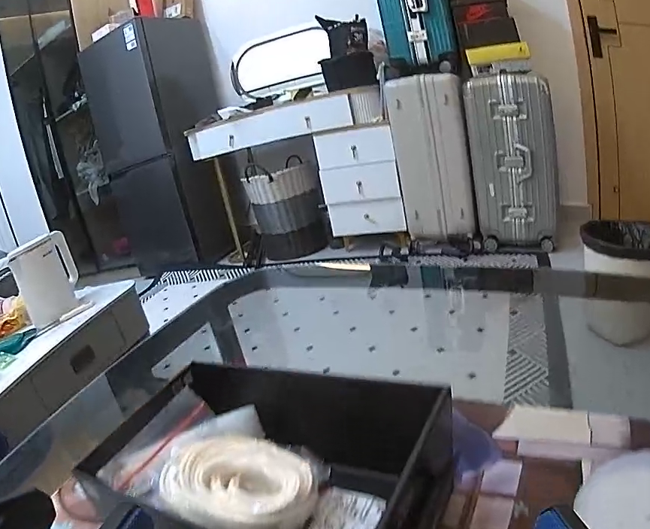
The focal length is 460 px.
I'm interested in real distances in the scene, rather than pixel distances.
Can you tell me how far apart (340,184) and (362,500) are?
186.4 cm

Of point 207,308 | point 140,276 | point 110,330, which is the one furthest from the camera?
point 140,276

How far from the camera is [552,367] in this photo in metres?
0.350

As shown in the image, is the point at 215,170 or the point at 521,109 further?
the point at 215,170

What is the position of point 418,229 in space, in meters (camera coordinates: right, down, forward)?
(0.394, -0.159, 1.960)

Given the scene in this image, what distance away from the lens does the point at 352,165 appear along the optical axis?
1.967 metres

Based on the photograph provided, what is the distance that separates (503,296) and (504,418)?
0.780 feet

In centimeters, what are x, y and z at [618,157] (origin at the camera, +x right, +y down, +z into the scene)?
(139.9, -61.5, 190.9)

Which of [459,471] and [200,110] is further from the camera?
[200,110]

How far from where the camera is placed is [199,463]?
21.3 cm

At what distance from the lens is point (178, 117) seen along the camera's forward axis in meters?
2.238

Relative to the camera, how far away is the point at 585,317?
0.417 metres

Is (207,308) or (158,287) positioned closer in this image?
(207,308)

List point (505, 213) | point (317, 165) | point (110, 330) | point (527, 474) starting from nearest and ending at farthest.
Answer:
point (527, 474) < point (110, 330) < point (505, 213) < point (317, 165)

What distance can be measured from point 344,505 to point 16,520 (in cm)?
15.9

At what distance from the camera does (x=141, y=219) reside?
2.439 m

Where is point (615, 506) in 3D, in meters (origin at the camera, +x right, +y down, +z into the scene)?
(0.164, 0.125, 0.194)

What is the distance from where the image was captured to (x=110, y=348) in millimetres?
1056

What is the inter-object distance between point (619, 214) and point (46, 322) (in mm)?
2439

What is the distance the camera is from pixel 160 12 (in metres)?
2.263

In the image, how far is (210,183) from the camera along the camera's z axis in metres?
2.412

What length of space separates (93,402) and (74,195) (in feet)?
8.872

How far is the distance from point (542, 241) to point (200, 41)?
206.3 centimetres
